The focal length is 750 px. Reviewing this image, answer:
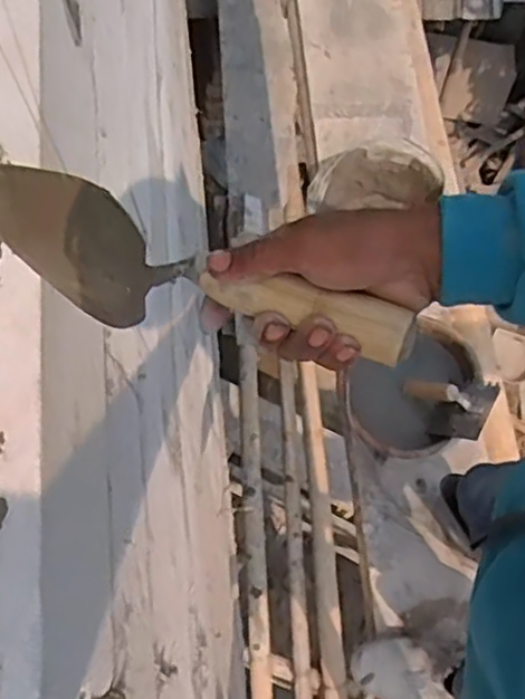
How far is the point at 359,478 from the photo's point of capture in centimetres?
133.8

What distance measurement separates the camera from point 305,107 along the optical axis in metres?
1.627

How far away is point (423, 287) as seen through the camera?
41.1 cm

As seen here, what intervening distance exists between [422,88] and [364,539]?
96.0 cm

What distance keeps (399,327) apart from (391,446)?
851 millimetres

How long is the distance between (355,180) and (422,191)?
12.6 centimetres

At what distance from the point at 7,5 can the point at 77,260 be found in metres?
0.254

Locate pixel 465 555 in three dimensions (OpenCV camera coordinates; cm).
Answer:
(32.8, 33.3, 121.7)

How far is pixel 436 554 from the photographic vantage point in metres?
1.289

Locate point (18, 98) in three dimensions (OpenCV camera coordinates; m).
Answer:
(-0.180, -0.185, 0.550)

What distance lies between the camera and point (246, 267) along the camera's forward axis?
16.18 inches

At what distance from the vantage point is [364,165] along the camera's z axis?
1398 millimetres

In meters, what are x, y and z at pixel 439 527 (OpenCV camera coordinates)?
(0.289, 0.291, 1.229)

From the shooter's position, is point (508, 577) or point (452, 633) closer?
point (508, 577)

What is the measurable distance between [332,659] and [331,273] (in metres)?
2.628

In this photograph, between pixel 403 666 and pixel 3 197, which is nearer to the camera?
pixel 3 197

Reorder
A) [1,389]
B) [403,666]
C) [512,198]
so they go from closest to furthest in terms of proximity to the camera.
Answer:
[512,198] < [1,389] < [403,666]

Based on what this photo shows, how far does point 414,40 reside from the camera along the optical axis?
165.7cm

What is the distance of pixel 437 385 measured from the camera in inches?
48.11

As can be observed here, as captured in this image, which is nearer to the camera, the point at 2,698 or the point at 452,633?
the point at 2,698

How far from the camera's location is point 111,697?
577 mm

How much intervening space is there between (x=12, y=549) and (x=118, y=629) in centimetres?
23.2

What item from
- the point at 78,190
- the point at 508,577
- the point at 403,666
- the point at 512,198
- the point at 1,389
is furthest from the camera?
the point at 403,666
